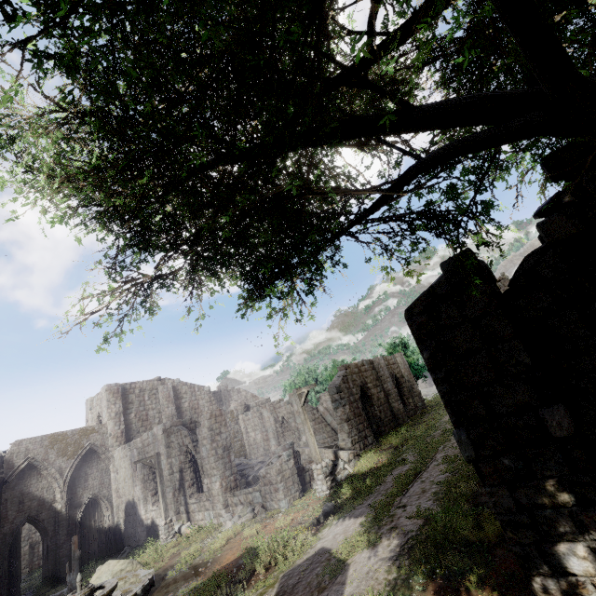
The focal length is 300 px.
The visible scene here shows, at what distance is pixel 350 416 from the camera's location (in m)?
20.2

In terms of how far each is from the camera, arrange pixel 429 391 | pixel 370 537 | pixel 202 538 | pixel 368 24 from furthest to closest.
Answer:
pixel 429 391 → pixel 202 538 → pixel 370 537 → pixel 368 24

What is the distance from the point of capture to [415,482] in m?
10.8

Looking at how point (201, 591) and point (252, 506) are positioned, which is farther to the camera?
point (252, 506)

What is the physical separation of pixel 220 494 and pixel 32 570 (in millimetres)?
34261

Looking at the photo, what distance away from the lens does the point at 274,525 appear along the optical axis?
1184 cm

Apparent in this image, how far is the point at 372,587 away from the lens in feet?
19.4

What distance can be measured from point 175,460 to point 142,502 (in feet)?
17.9

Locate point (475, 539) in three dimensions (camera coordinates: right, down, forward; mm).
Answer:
(3725, 5075, 6258)

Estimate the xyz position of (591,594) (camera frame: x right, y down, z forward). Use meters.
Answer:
(3.36, 3.39, 3.41)

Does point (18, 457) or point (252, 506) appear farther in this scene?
point (18, 457)

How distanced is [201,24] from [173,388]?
3599 cm

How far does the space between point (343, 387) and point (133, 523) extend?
19450 millimetres

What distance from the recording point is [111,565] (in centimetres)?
1260

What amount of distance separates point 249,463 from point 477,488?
77.4 ft

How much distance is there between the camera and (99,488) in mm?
24625

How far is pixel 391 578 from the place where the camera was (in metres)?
6.01

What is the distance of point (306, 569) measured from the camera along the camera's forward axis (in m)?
7.46

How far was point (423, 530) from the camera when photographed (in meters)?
7.37

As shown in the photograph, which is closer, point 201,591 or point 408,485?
point 201,591

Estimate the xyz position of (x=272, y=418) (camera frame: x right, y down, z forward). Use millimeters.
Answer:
(-2892, 13620, 33656)

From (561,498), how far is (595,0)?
4912 millimetres

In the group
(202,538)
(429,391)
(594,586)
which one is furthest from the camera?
(429,391)
